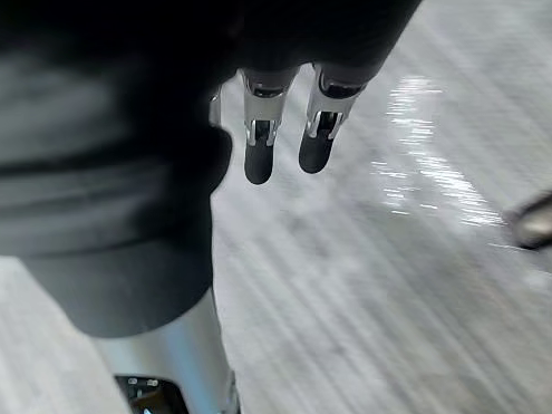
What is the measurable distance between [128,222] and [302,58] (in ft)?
0.190

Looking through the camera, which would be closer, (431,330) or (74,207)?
(74,207)

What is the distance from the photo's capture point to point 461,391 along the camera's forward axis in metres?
0.564

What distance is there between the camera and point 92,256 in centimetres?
6.0

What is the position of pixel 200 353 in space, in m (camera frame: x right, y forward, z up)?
(-0.017, 0.074, -0.034)

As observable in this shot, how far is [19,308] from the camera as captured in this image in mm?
916

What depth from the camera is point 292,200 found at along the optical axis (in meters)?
0.662

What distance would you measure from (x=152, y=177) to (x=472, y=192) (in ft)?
2.048

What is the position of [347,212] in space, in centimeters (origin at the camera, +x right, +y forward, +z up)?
(12.6, 62.7, -1.1)

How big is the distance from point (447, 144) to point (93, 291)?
0.630 meters

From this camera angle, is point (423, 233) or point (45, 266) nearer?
point (45, 266)

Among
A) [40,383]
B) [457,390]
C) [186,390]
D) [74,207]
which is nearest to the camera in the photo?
[74,207]

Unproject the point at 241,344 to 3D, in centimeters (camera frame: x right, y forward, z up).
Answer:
(-7.0, 65.6, -27.5)

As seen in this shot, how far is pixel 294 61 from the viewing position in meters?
0.085

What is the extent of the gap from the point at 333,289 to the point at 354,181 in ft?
0.657

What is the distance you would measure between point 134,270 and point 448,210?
0.606 m

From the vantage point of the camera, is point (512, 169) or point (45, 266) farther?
point (512, 169)

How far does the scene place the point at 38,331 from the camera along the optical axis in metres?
0.878

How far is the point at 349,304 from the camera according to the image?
24.47 inches

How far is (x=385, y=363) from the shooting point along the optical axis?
60.1 cm

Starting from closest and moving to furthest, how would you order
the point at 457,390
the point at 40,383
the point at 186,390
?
the point at 186,390 → the point at 457,390 → the point at 40,383

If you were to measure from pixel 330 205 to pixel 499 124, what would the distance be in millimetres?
281

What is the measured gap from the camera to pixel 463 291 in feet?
1.873
